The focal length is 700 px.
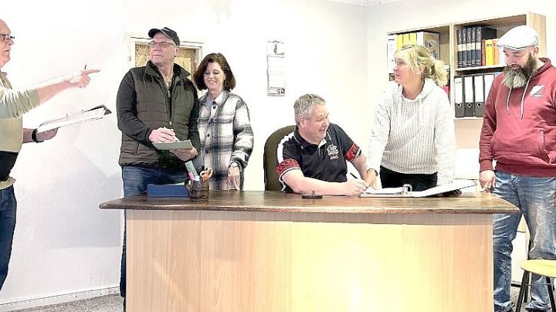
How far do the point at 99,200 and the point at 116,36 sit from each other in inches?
45.9

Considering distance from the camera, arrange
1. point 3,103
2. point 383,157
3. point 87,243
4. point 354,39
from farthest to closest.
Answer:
point 354,39, point 87,243, point 383,157, point 3,103

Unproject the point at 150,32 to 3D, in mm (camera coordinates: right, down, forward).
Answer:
(-757, -735, 4184)

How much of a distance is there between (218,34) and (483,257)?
312 cm

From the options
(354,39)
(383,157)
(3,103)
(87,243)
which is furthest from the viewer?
(354,39)

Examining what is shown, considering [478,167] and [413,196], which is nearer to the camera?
[413,196]

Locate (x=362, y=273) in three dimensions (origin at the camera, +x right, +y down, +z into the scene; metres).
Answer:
(0.40, 0.55, 3.27)

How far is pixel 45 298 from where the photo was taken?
4.72m

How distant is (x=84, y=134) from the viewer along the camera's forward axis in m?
4.88

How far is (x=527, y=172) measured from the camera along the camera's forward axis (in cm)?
375

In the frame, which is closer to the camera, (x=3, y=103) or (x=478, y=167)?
(x=3, y=103)

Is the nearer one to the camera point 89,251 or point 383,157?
point 383,157

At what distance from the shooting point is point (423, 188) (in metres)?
3.96

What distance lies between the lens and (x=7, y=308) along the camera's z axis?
456cm

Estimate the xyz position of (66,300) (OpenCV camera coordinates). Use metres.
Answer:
(-1.43, 0.98, 4.81)

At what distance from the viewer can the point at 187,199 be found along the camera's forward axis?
3586 mm

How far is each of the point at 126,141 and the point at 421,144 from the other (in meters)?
1.78

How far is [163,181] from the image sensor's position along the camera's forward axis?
170 inches

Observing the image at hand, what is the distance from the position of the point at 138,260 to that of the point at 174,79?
130cm

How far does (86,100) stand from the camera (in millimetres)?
4871

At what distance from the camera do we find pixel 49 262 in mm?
4751

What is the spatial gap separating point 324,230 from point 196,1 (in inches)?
108

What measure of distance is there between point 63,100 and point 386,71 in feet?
9.63
